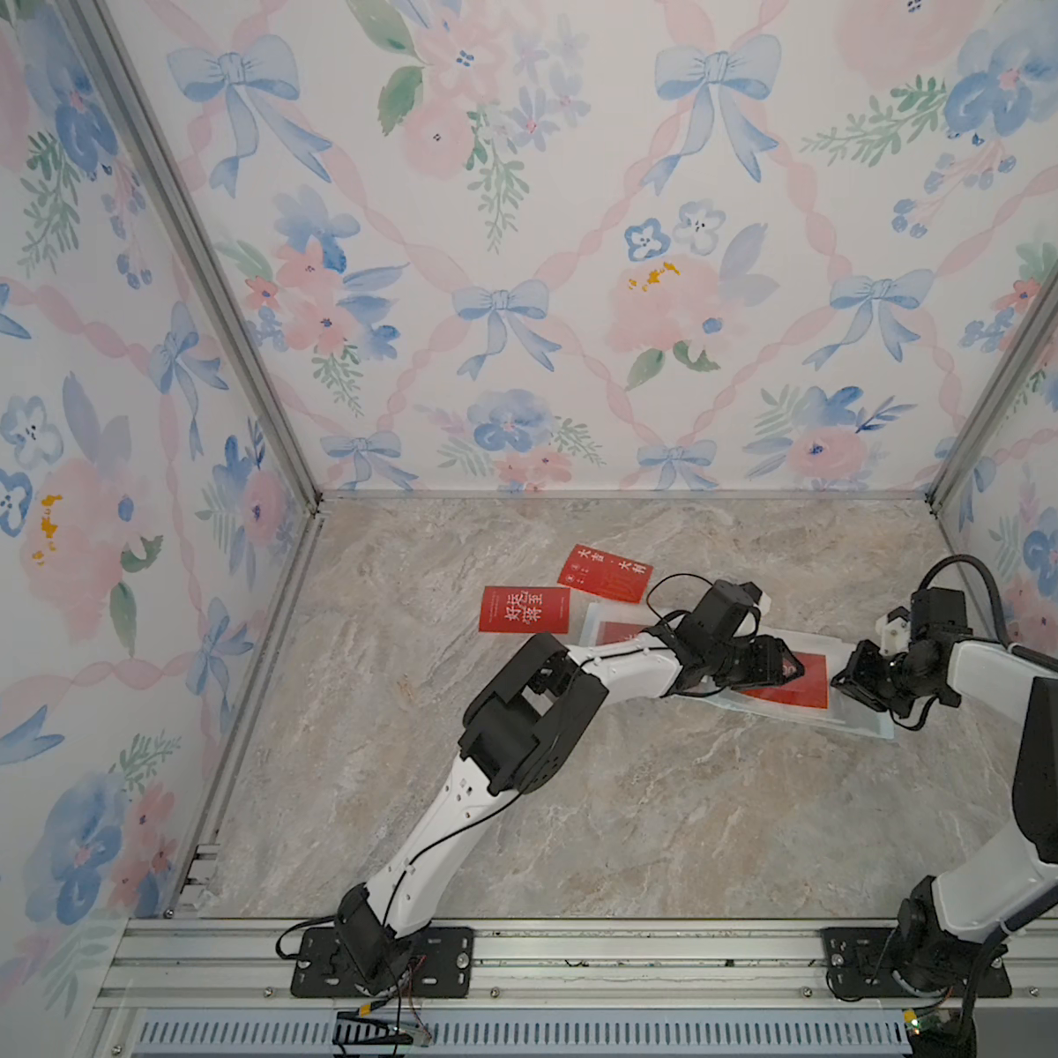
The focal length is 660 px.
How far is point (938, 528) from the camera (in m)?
1.244
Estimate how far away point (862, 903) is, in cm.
80.3
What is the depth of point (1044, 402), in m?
0.996
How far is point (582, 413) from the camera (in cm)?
113.2
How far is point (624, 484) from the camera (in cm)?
125.2
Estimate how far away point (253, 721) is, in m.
0.971
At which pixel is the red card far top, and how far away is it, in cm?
(585, 569), 111.5 cm
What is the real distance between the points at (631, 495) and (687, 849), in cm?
64.5
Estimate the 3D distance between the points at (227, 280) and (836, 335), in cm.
90.4
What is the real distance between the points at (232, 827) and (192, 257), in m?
0.755
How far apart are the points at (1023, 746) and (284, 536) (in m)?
1.137
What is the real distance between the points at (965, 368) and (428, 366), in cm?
86.4
